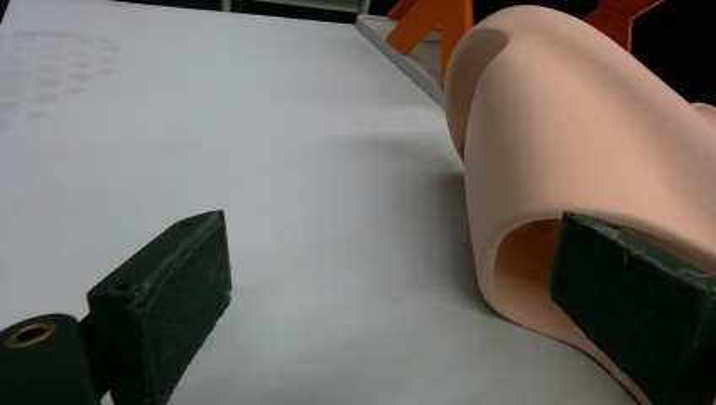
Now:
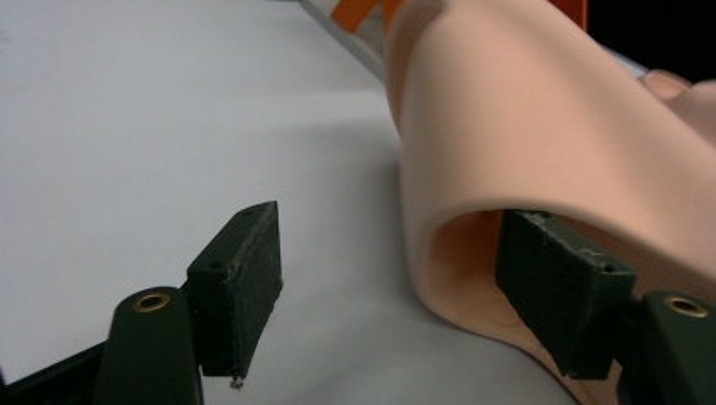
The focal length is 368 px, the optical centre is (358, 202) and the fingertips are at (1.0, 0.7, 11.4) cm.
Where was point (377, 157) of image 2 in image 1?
[430, 168]
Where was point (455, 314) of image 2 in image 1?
[514, 315]
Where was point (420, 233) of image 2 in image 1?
[488, 238]
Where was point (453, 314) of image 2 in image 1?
[513, 315]
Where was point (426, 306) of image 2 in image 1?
[491, 306]
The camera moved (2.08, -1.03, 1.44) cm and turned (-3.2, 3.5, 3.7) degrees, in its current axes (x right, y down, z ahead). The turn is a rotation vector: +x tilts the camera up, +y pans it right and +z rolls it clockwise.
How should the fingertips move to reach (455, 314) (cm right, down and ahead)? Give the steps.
In image 1: (514, 315)
Lens distortion: small
Corrected for the turn = (514, 315) rotated by (3.2, -3.5, -3.7) degrees = (492, 281)
Shift in x = 492 - 455 = 37 px
Pixels from centre = 492 - 358 = 134 px
Depth = (focal length × move right - pixels from centre × move ahead) / shift = (368 × 2.08 - 134 × 1.44) / 37 = (765.44 - 192.96) / 37 = 572.48 / 37 = 15.5 cm
Right of the camera = (x - centre x) × depth / focal length = (455 - 358) × 15.5 / 368 = 4.1 cm
Down from the camera = (y - centre y) × depth / focal length = (314 - 202) × 15.5 / 368 = 4.7 cm
Offset = (right, down, depth) - fingertips = (4.1, 4.7, 15.5) - (1.0, 0.7, 11.4) = (3.1, 4.0, 4.1) cm
Between the fingers? no
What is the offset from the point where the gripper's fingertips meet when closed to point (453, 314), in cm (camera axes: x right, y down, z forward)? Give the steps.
In image 1: (513, 315)
Lens distortion: small
Corrected for the turn = (513, 315) rotated by (3.2, -3.5, -3.7) degrees = (491, 281)
Shift in x = 491 - 453 = 38 px
Pixels from centre = 491 - 358 = 133 px
Depth = (focal length × move right - pixels from centre × move ahead) / shift = (368 × 2.08 - 133 × 1.44) / 38 = (765.44 - 191.52) / 38 = 573.92 / 38 = 15.1 cm
Right of the camera = (x - centre x) × depth / focal length = (453 - 358) × 15.1 / 368 = 3.9 cm
Down from the camera = (y - centre y) × depth / focal length = (314 - 202) × 15.1 / 368 = 4.6 cm
Offset = (right, down, depth) - fingertips = (3.9, 4.6, 15.1) - (1.0, 0.7, 11.4) = (2.9, 3.9, 3.7) cm
Between the fingers? no
